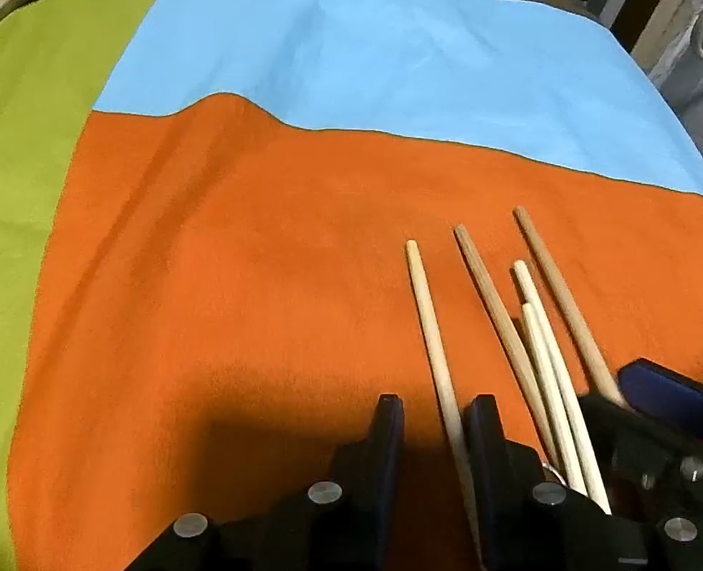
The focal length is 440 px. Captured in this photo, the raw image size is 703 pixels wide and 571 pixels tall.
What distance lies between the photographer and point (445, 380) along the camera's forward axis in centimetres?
12.2

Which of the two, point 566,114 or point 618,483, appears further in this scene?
point 566,114

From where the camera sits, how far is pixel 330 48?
0.623ft

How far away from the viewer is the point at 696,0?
433mm

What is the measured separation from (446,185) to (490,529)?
0.124 metres

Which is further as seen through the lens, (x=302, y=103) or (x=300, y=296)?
(x=302, y=103)

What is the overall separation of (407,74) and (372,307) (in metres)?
0.122

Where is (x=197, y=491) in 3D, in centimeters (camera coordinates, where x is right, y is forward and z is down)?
(-4.2, 10.1, 5.2)

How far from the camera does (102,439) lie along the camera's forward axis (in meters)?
0.103

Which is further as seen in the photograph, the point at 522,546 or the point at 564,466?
the point at 564,466

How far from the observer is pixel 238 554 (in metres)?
0.070

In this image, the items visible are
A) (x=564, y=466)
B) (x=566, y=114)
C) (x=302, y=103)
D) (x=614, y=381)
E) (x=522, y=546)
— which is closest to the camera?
(x=522, y=546)

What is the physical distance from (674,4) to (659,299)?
716 mm

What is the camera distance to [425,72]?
7.62 inches

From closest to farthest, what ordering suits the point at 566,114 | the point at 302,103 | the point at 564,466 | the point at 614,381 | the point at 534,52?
the point at 564,466, the point at 614,381, the point at 302,103, the point at 566,114, the point at 534,52

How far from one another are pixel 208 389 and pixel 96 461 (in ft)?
0.134

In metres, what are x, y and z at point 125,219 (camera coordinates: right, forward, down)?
(-0.076, 0.132, -0.022)

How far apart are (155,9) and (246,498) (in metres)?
0.251

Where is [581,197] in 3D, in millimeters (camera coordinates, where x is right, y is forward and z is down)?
(97, 168, -39)

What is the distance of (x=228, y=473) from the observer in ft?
0.343

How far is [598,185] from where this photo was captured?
17.3 cm

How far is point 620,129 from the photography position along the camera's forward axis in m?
0.197

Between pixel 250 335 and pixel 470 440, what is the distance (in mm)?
66
